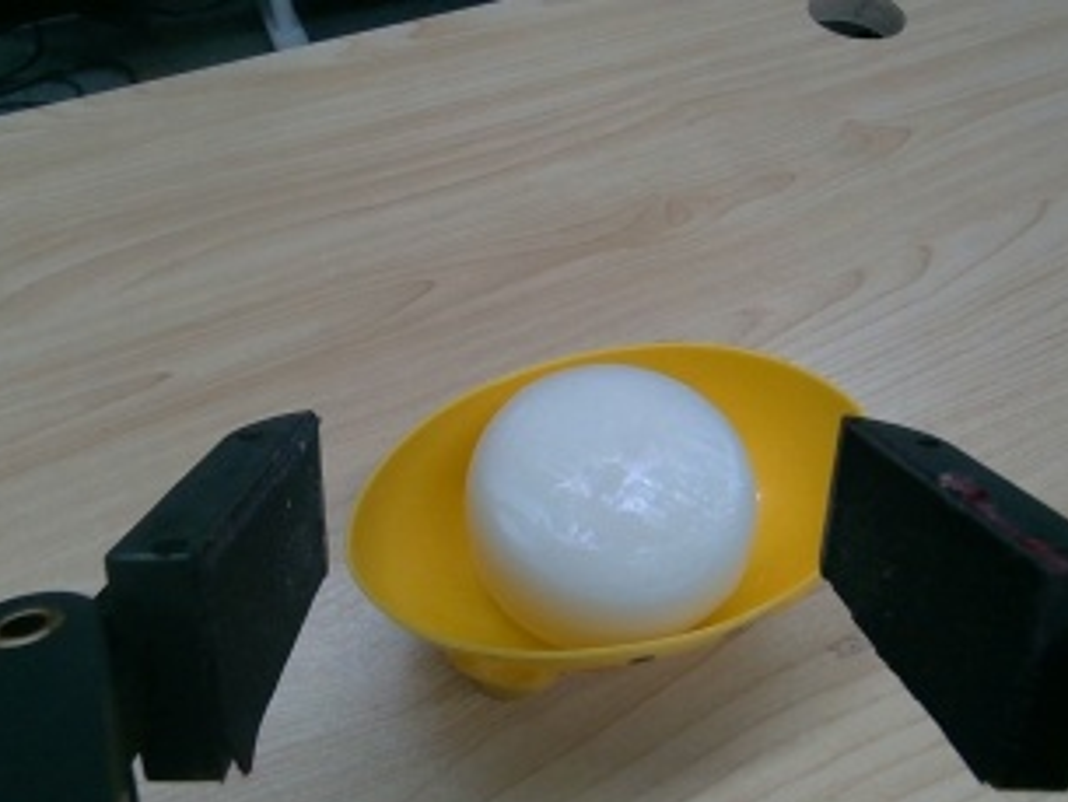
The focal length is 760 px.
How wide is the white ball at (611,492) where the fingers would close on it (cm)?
6.3 centimetres
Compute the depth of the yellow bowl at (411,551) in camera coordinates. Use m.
0.180 metres
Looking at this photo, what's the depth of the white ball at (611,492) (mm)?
162 millimetres
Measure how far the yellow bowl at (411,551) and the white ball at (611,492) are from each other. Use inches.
2.0 inches
